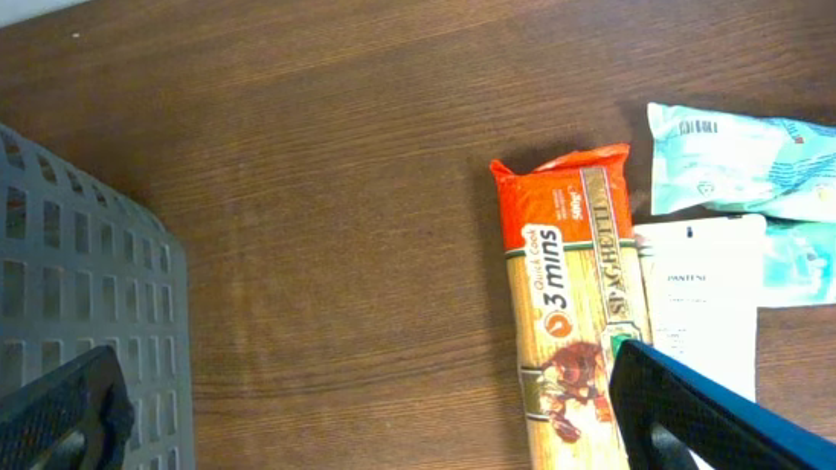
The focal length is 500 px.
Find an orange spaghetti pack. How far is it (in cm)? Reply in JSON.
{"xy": [571, 251], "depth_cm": 32.2}
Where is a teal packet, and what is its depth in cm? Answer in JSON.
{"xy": [740, 164], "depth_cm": 31.9}
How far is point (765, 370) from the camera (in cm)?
31.5
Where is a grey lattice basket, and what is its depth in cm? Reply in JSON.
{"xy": [35, 266], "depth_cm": 23.2}
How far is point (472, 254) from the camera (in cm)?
37.1
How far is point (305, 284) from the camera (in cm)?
39.1
